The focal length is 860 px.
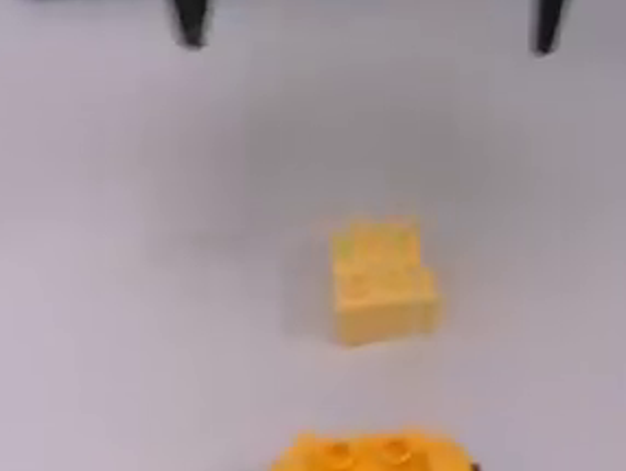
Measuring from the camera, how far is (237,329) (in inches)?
11.81

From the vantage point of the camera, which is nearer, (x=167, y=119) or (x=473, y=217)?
(x=473, y=217)

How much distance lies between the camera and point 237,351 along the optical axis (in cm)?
29.3

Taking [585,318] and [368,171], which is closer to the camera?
[585,318]

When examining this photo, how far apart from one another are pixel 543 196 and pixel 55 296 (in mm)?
190

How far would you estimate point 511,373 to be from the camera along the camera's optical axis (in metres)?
0.273

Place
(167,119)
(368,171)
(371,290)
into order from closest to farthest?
(371,290) → (368,171) → (167,119)

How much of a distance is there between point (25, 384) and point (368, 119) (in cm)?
18.2

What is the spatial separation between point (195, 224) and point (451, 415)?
0.134 m

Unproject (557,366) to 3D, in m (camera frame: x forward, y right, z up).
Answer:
(0.273, 0.079, -0.043)

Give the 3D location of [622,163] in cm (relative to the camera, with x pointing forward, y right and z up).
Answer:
(34.1, 12.4, 2.8)

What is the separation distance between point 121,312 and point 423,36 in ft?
0.677

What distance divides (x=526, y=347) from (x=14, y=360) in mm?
178

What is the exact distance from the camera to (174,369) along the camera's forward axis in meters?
0.290

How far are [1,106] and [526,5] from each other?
0.262 metres

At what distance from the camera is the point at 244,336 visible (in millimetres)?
298

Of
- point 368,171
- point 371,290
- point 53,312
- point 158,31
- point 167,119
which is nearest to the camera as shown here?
point 371,290

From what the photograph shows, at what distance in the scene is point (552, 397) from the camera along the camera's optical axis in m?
0.264

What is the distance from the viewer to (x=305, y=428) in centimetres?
26.7

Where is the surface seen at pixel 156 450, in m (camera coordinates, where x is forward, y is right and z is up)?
(0.267, -0.050, -0.068)

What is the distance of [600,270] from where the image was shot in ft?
0.987

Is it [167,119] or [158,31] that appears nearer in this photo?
[167,119]

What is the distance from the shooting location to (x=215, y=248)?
33.1cm
